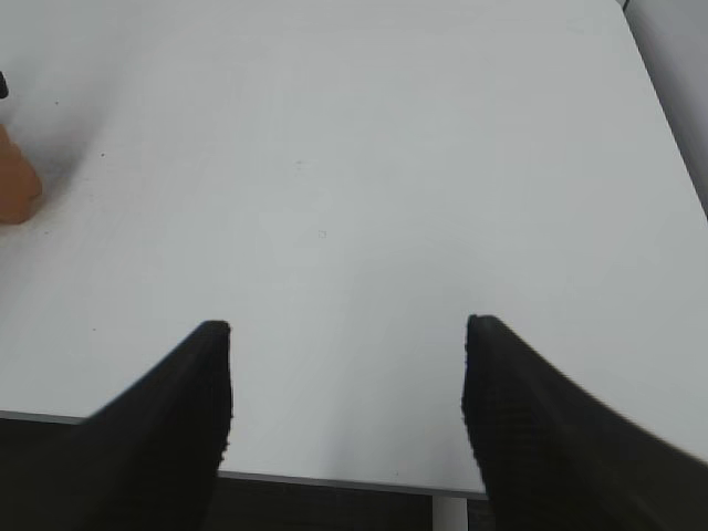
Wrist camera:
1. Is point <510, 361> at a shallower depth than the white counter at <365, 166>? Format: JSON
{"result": true}
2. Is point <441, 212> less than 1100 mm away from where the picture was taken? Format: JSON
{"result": true}
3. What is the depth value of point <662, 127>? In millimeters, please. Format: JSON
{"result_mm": 528}
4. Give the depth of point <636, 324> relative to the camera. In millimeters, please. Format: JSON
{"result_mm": 397}
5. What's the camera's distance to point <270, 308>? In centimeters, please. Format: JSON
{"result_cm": 39.7}
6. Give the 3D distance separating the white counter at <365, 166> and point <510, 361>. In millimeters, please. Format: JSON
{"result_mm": 401}
